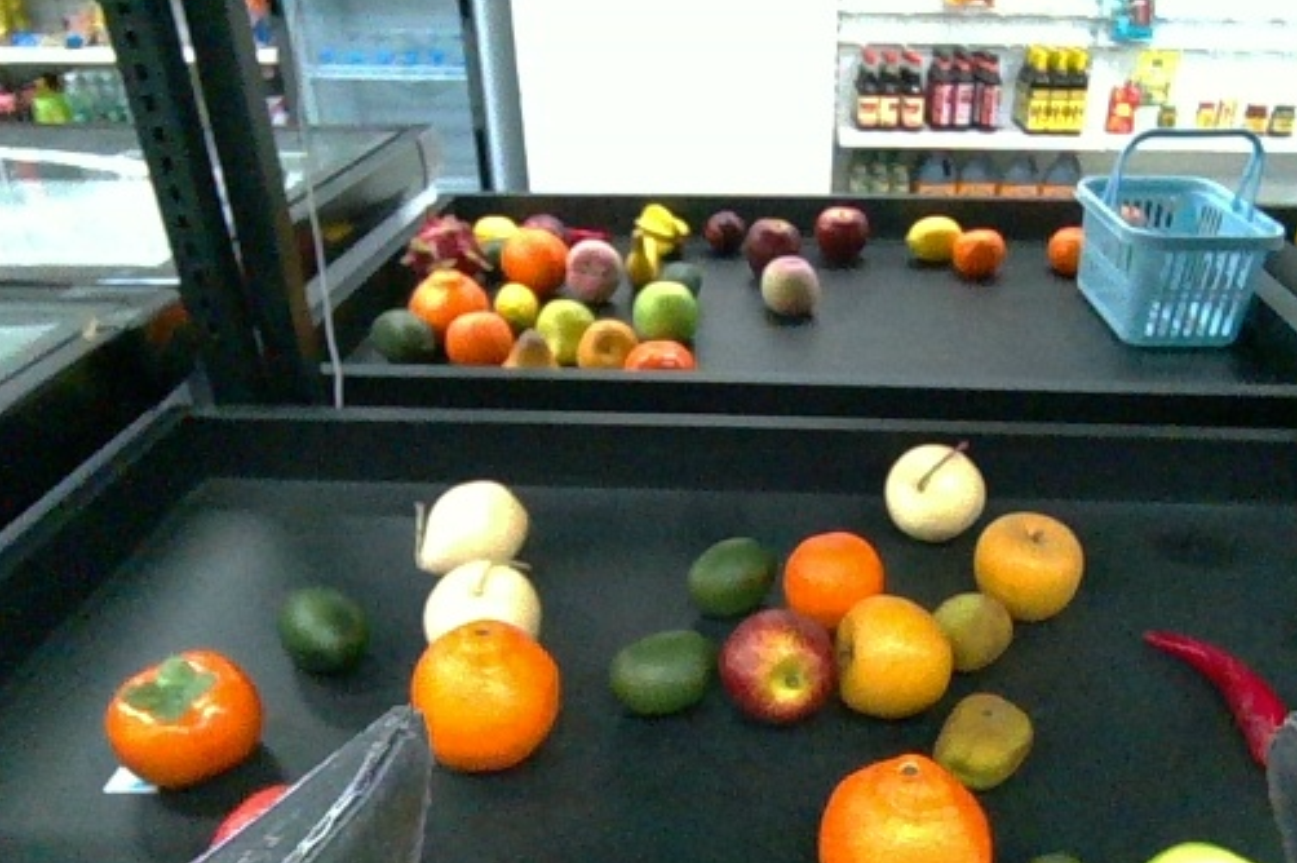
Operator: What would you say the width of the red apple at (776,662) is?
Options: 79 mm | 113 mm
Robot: 79 mm
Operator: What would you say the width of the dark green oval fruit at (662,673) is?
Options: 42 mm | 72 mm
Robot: 72 mm
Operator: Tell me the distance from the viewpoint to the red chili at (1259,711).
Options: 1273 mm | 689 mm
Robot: 689 mm
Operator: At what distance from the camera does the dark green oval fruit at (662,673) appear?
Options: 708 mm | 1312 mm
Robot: 708 mm
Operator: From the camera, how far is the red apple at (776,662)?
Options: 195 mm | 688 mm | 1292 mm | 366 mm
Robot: 688 mm
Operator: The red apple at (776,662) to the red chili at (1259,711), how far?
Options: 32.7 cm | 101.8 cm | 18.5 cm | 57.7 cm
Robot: 32.7 cm
